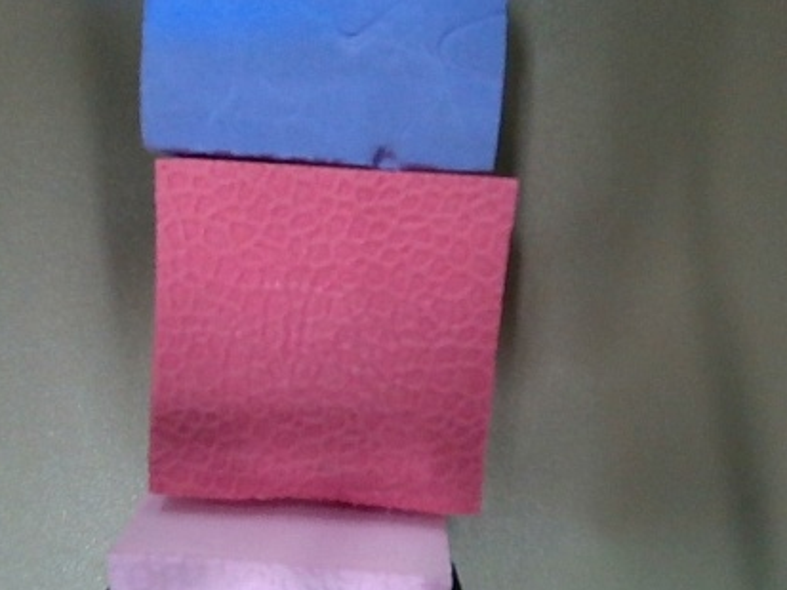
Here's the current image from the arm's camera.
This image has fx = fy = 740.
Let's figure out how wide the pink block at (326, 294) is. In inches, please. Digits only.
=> 2.3
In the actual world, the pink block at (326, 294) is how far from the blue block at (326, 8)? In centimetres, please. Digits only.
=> 4.6
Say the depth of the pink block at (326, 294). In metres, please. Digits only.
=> 0.127
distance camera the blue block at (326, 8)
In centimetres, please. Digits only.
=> 11.7
